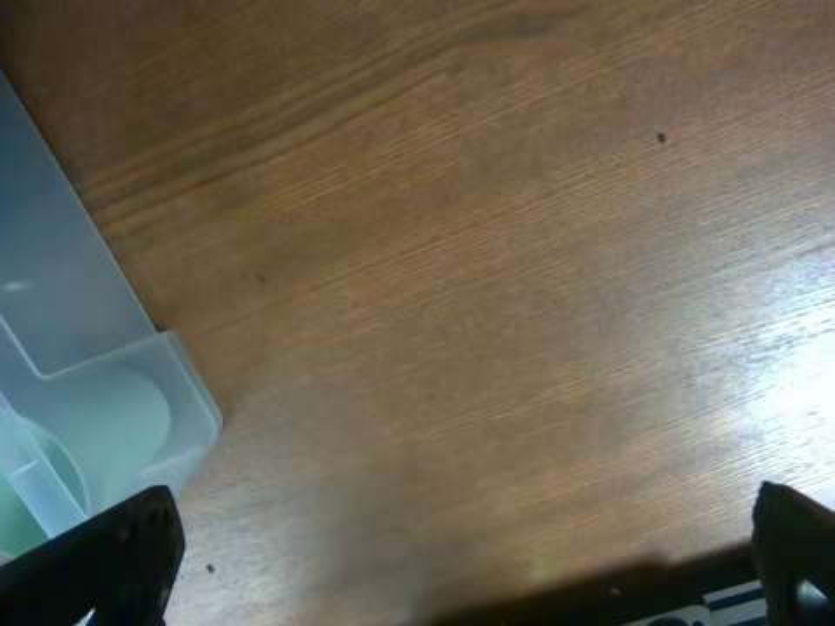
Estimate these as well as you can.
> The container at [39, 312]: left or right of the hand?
left
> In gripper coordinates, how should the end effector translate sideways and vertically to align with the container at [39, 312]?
left: 246 millimeters and down: 66 millimeters
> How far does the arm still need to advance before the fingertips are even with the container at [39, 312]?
about 226 millimeters
